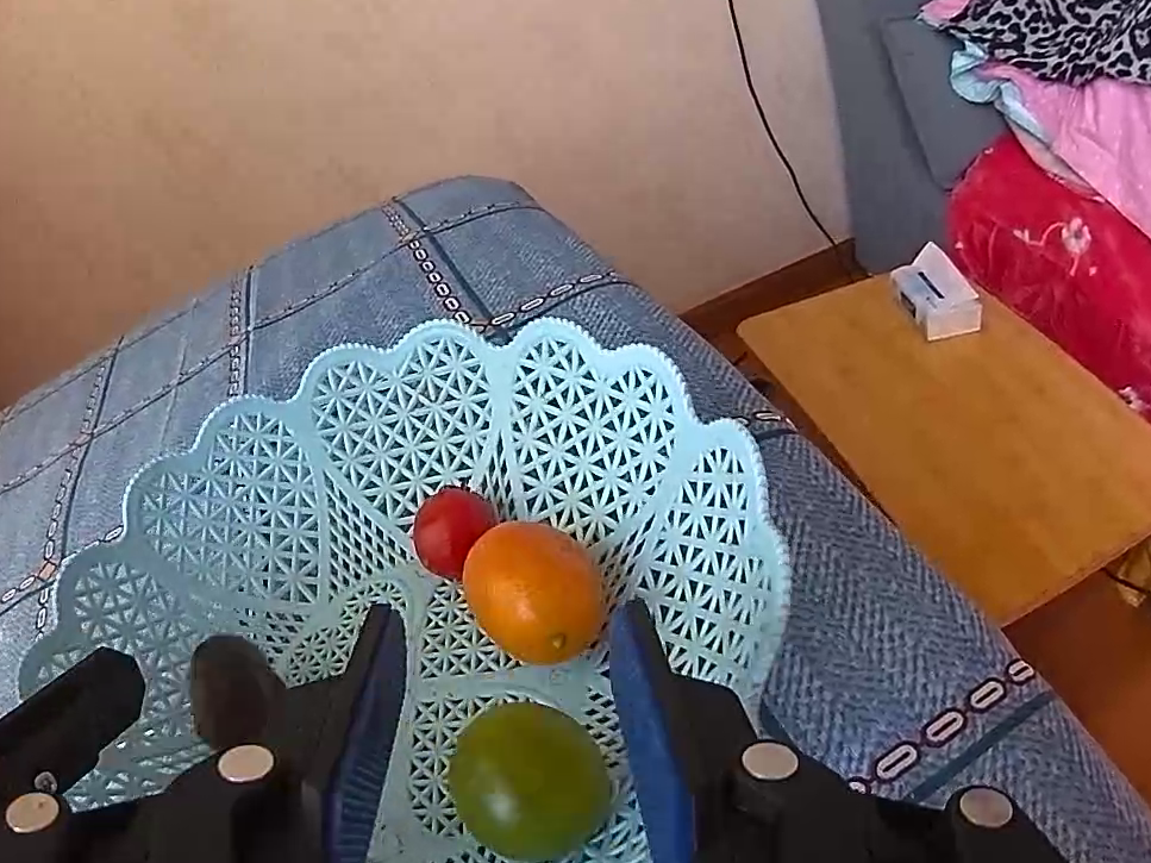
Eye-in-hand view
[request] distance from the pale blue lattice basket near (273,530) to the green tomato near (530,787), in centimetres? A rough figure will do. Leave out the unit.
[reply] 15
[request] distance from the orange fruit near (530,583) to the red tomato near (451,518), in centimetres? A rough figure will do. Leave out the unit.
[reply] 5
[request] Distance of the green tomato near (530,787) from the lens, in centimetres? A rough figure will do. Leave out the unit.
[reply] 13
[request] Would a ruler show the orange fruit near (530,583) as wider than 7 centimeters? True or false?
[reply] False.
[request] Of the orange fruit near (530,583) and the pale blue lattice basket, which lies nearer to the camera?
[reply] orange fruit
